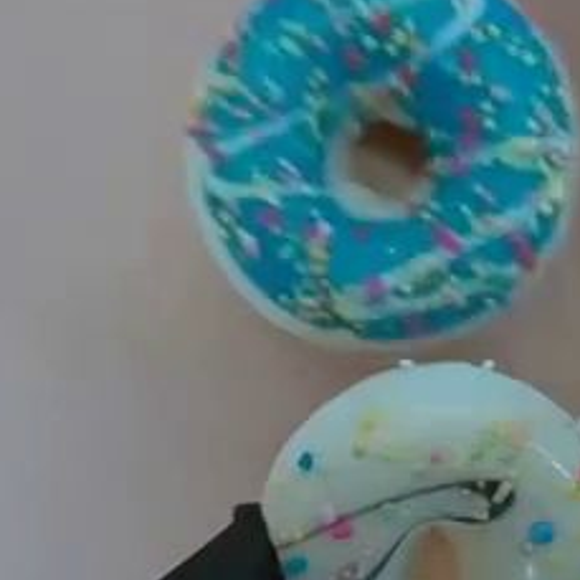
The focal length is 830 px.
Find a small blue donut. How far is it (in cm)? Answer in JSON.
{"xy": [381, 39], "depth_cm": 9.5}
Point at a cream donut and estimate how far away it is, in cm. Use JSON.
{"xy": [436, 505], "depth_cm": 9.1}
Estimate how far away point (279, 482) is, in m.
0.095
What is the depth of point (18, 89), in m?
0.114
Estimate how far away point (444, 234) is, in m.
0.101
